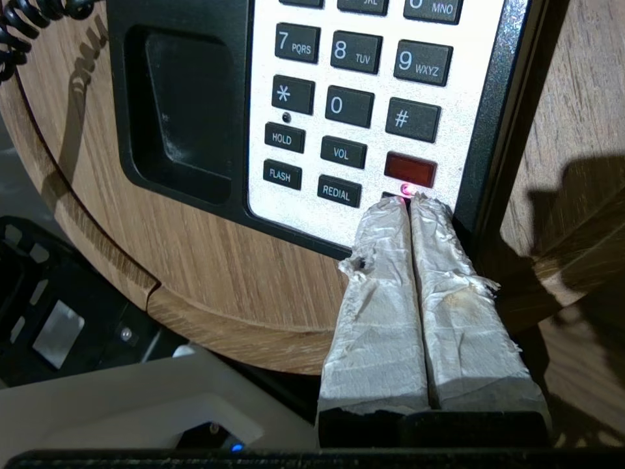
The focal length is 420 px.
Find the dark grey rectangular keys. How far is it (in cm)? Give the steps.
Position in the image: (356, 52)
Edge pixels: (353, 70), (358, 33)
Size in pixels = sqrt((358 - 353)^2 + (70 - 33)^2) = 37 px
True size: about 1.0 cm
Distance from the camera = focal length * true size / size in pixels = 420 * 1.0 / 37 = 11.4 cm
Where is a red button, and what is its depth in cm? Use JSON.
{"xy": [411, 169], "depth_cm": 12.3}
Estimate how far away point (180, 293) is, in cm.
22.2
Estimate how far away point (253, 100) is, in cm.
14.1
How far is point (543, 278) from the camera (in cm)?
14.1
